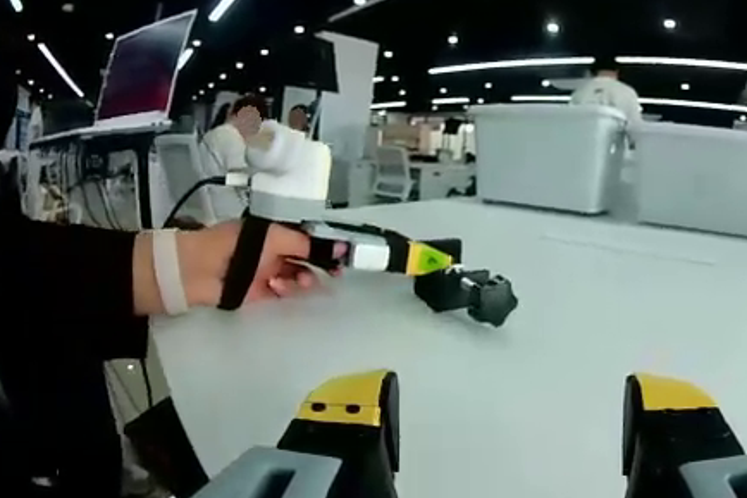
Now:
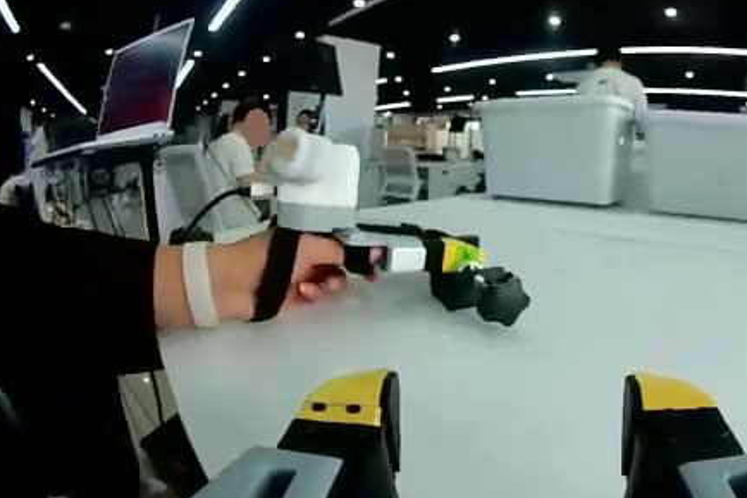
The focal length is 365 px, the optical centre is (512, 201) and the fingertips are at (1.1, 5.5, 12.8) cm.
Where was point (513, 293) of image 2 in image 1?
[501, 295]
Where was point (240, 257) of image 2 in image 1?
[210, 244]
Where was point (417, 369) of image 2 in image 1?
[409, 368]
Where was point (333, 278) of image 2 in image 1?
[303, 272]
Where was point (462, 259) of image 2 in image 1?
[427, 262]
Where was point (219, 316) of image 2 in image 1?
[188, 302]
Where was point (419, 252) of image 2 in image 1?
[382, 251]
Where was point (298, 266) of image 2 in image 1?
[265, 255]
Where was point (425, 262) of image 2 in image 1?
[389, 262]
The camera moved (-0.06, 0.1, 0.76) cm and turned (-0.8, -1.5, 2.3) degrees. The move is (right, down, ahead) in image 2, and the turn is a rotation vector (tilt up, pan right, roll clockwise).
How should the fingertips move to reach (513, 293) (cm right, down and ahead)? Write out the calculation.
In image 1: (501, 295)
Lens distortion: small
Without the rotation = (501, 295) rotated by (0.8, 1.5, -2.3) degrees = (514, 290)
Parallax in y = 290 - 293 = -3 px, too small to triangulate
Depth by eye: about 25.1 cm
Right of the camera = (x - centre x) * depth / focal length = (513 - 512) * 25.1 / 365 = 0.1 cm
Down from the camera = (y - centre y) * depth / focal length = (293 - 201) * 25.1 / 365 = 6.3 cm
Offset = (right, down, depth) - fingertips = (0.1, 6.3, 25.1) - (1.1, 5.5, 12.8) = (-1.0, 0.8, 12.3) cm
Between the fingers? no
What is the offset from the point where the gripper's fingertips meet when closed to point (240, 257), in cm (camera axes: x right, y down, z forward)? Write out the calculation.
In image 1: (210, 244)
Lens distortion: too large to triangulate
Depth by eye: about 20.6 cm
Right of the camera: about -19.6 cm
Down from the camera: about 4.0 cm
Offset = (right, down, depth) - fingertips = (-19.6, 4.0, 20.6) - (1.1, 5.5, 12.8) = (-20.7, -1.5, 7.8) cm
Between the fingers? no
